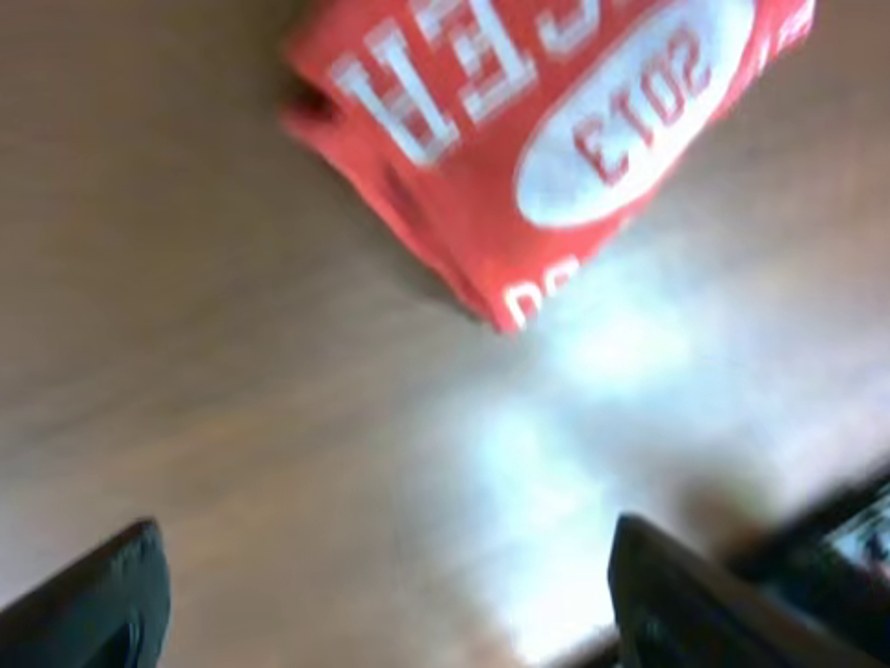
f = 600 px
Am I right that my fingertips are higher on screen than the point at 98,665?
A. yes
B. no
A
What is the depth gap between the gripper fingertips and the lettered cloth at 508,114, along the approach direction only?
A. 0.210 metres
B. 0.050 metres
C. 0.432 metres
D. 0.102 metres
A
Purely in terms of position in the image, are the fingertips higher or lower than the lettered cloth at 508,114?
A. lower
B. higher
A
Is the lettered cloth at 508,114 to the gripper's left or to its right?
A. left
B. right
B
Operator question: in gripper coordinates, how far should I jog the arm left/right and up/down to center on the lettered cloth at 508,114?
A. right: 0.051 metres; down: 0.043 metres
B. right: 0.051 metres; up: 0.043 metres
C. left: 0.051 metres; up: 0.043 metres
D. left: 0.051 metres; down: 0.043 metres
B
